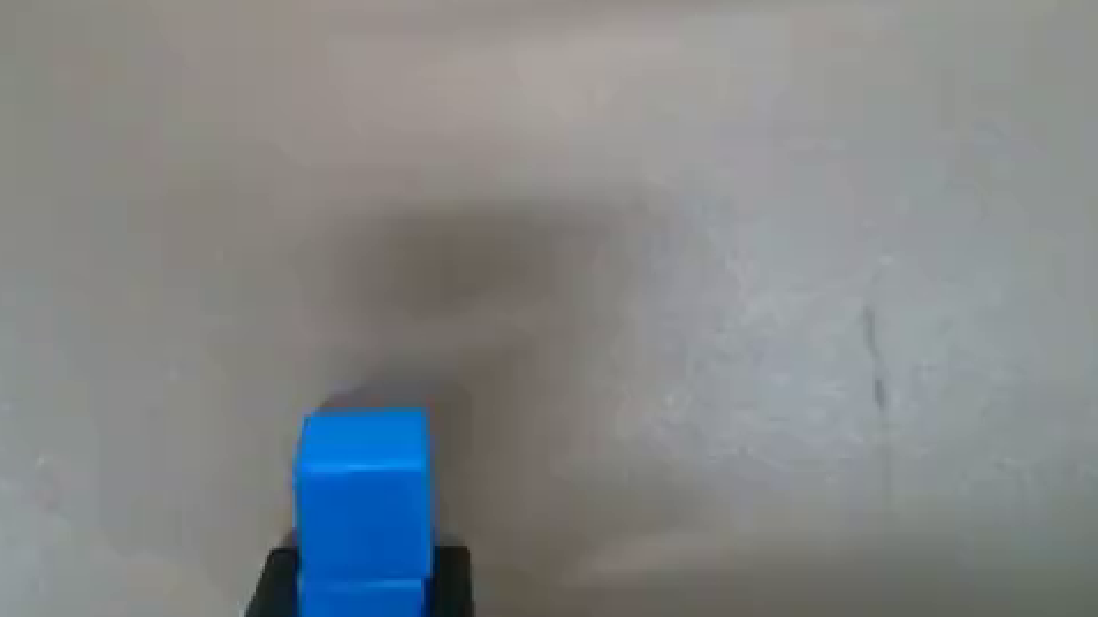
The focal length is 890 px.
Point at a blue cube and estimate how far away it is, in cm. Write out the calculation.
Pixel: (362, 466)
Opposite edges: (360, 410), (365, 578)
Size in the image = √((365 - 360)² + (578 - 410)²) = 168 px
Real size ≈ 2.5 cm
Depth = focal length × real size / size in the image = 890 × 2.5 / 168 = 13.2 cm
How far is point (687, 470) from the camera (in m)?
0.150
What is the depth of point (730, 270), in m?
0.142
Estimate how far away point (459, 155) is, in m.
0.140
